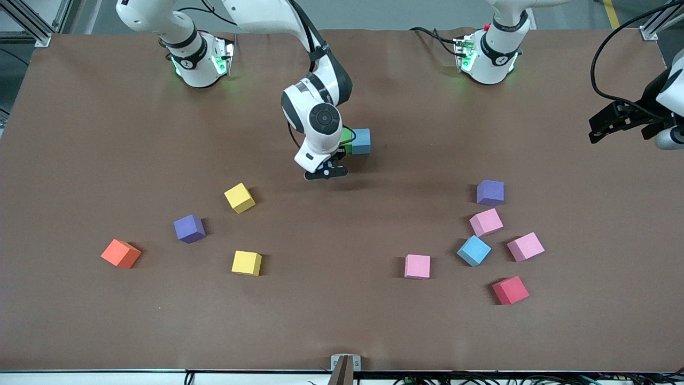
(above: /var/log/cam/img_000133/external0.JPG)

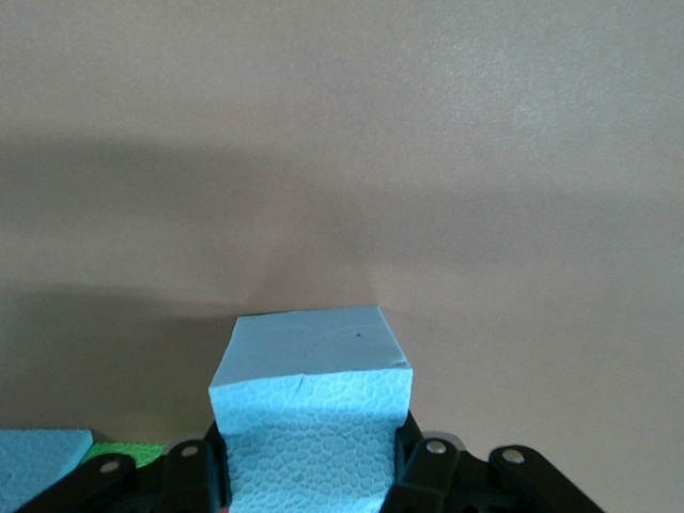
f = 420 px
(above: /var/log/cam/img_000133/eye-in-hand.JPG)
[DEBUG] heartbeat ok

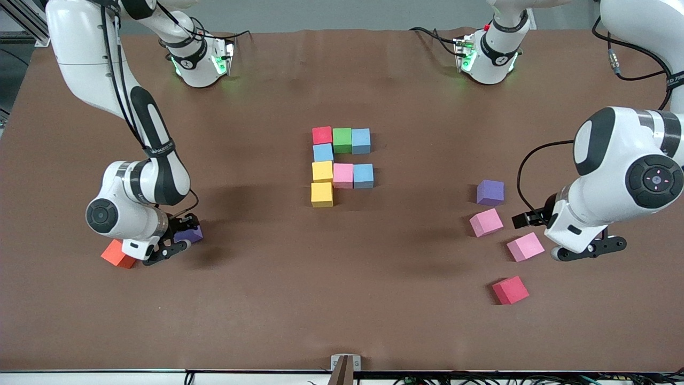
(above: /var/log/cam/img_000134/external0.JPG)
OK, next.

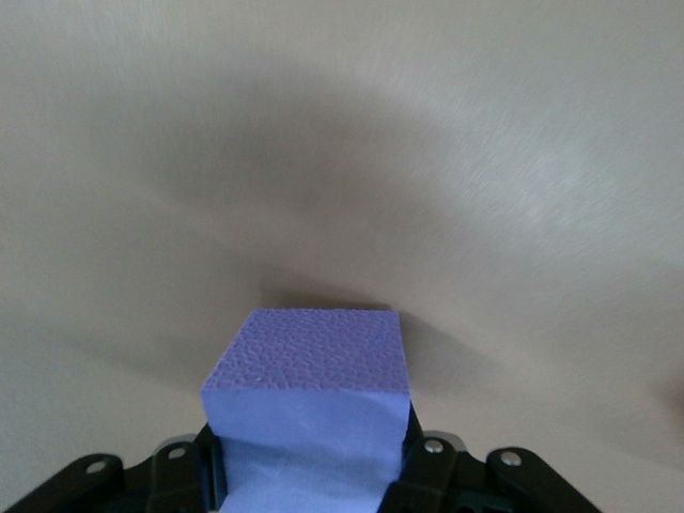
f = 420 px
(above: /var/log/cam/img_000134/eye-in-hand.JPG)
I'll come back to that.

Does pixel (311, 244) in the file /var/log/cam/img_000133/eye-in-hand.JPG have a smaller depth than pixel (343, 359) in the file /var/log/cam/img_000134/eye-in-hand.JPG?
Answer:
No.
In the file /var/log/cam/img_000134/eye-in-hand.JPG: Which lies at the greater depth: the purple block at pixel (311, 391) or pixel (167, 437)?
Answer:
Pixel (167, 437).
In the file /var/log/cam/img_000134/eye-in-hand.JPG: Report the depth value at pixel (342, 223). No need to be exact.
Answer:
16 centimeters.
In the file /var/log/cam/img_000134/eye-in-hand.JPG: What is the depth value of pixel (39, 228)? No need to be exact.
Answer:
17 centimeters.
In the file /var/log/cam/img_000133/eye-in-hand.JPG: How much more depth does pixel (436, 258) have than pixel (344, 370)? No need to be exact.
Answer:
5 centimeters.
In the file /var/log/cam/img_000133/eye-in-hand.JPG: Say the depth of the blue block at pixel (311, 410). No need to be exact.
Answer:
12 centimeters.
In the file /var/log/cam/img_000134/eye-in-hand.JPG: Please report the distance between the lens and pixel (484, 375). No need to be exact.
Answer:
18 centimeters.
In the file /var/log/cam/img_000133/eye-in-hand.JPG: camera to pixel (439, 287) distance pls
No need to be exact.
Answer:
18 centimeters.
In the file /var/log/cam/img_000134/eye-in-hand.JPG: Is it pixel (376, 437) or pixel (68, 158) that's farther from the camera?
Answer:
Pixel (68, 158).
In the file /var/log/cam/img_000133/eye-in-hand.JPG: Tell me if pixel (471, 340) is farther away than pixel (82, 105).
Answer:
Yes.
